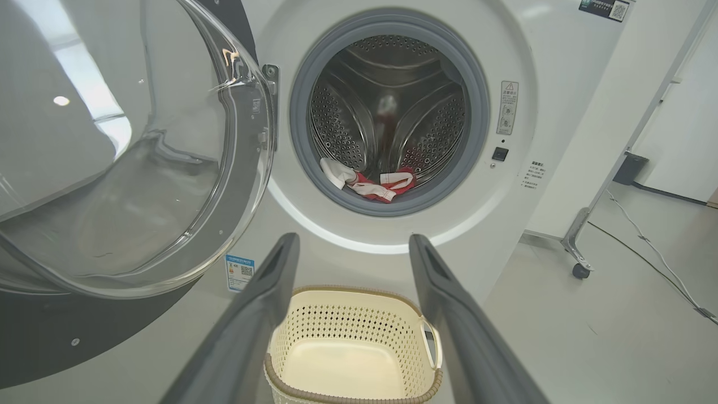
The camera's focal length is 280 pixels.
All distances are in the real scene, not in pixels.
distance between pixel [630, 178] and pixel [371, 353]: 121.1 inches
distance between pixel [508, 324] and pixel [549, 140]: 21.1 inches
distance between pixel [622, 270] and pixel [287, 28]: 58.1 inches
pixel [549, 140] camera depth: 16.1 inches
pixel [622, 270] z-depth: 43.5 inches
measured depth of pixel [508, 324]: 28.8 inches
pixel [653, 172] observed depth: 92.5 inches
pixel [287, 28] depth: 15.5 inches
